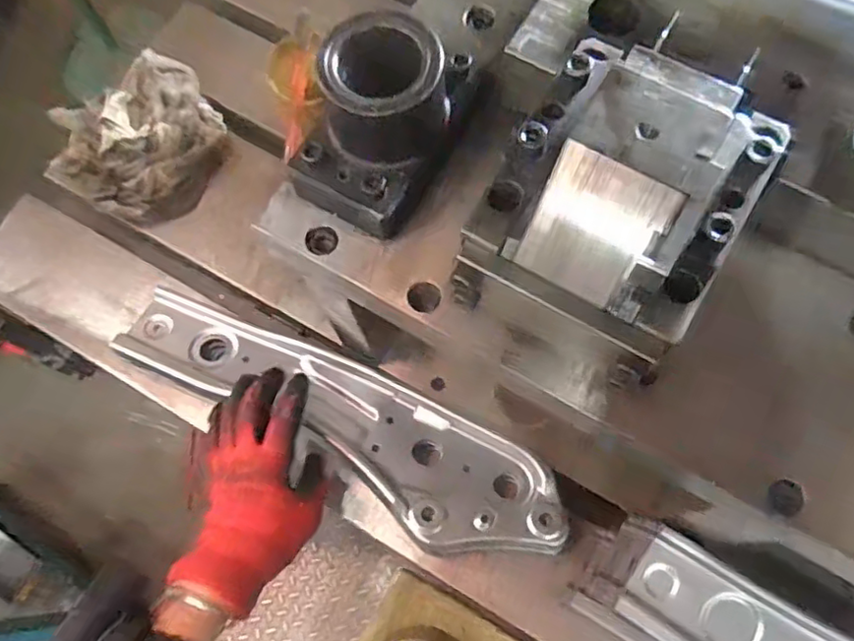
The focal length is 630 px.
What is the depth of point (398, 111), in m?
0.347
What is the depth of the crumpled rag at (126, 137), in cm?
67.1
